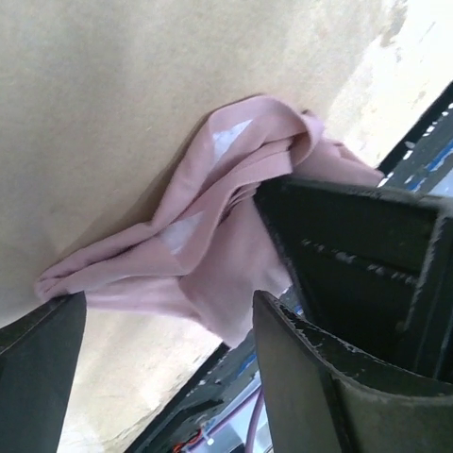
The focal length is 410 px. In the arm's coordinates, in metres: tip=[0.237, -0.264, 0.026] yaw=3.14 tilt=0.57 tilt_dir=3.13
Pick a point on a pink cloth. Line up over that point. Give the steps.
Pink cloth: pixel (182, 266)
Spot straight below the gripper: (153, 278)
Offset right in the image ≈ 0.010 m
Offset up in the image ≈ 0.005 m
Image right, in the arm's axes = (cos(yaw), sin(yaw)) = (cos(3.14), sin(3.14)) = (-1.000, 0.002)
Image up, in the arm's axes = (-sin(yaw), cos(yaw)) = (-0.002, -1.000)
Move = offset right × image right + offset up × image up = 0.010 × (-1.000, 0.002) + 0.005 × (-0.002, -1.000) = (-0.010, -0.005) m
Goal = tip + move = (0.237, -0.264) + (-0.010, -0.005) = (0.227, -0.269) m
Length of the move = √((-0.010)² + (-0.005)²) = 0.011 m
Lined up before moving (within 0.02 m)? 0.011 < 0.02, so yes
